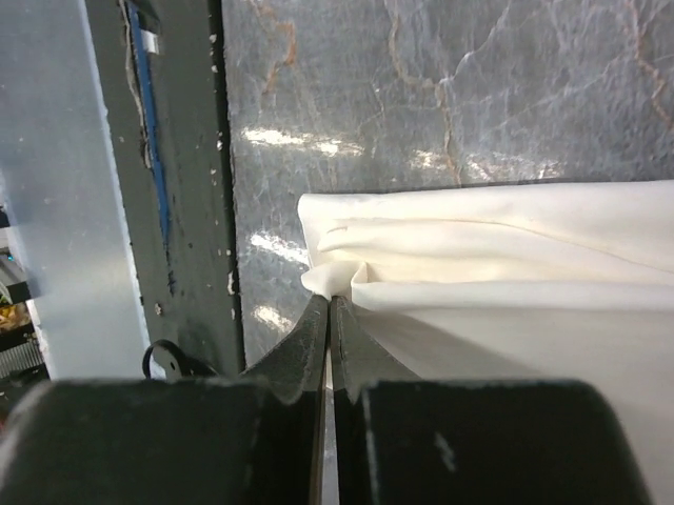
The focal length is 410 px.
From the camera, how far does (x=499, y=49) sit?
0.328ft

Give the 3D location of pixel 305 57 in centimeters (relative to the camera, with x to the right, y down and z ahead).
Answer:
(-1.0, -6.7, 14.1)

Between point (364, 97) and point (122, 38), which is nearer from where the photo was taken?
point (364, 97)

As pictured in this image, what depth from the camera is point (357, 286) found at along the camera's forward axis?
139 mm

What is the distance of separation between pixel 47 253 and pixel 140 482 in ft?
1.70

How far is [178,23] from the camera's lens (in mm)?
182

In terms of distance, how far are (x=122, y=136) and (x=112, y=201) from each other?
0.06 m

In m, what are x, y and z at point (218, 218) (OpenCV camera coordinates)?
(-0.058, -0.018, 0.206)

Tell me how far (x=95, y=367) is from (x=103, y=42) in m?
0.36

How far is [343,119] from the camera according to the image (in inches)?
5.41

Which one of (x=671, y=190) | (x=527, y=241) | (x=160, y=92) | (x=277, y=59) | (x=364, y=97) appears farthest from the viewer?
(x=160, y=92)

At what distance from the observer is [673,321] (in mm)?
88

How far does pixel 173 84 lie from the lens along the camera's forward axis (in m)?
0.20

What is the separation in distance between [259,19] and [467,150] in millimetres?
94

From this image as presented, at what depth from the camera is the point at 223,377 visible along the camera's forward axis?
255mm

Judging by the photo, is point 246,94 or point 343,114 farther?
point 246,94

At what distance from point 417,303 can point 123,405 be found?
0.340 ft

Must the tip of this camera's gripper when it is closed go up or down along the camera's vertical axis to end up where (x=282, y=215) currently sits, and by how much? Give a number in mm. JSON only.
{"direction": "up", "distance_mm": 37}

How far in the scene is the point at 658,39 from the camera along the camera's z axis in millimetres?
80

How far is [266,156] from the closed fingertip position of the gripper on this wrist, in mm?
69

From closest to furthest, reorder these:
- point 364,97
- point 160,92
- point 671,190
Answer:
point 671,190
point 364,97
point 160,92

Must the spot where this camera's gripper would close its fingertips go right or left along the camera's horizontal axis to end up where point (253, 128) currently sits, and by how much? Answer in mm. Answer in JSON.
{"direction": "left", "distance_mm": 32}

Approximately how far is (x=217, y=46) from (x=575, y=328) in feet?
0.55

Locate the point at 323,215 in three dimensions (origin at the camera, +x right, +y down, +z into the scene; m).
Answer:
(-0.004, -0.014, 0.148)

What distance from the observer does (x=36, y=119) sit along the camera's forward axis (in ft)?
1.13

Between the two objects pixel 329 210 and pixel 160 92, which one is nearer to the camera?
pixel 329 210

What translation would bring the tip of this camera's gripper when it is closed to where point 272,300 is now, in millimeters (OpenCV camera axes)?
(-28, 2, 48)
